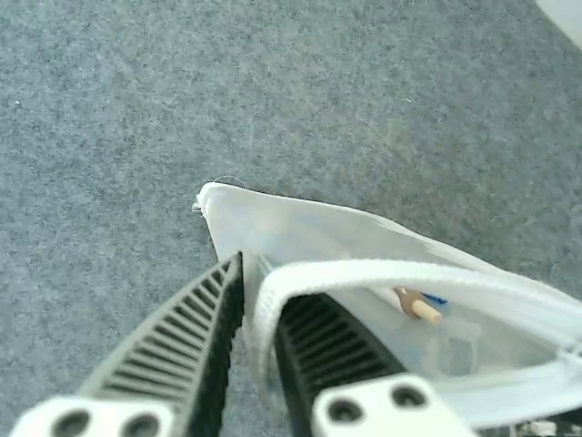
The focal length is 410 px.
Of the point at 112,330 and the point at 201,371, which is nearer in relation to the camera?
the point at 201,371

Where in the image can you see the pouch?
[364,237]

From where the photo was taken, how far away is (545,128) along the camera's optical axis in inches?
12.73

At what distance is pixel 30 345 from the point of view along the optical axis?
0.27 meters

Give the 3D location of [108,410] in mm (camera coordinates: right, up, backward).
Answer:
(-32, -33, -73)

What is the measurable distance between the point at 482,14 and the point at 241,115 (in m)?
0.21

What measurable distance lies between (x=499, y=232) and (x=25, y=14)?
14.84 inches

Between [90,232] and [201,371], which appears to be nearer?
[201,371]

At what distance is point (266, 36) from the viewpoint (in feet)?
0.99

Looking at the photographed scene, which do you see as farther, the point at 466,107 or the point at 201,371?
the point at 466,107

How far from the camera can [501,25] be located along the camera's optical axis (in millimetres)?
328

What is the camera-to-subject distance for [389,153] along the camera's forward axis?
308mm

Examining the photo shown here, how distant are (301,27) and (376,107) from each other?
81mm

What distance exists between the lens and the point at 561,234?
1.044 ft

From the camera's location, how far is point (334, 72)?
0.31 m

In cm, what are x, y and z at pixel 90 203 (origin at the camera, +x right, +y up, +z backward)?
(-13.6, 1.3, -28.1)

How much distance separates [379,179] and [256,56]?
0.13 m

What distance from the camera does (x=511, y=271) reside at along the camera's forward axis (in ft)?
1.02
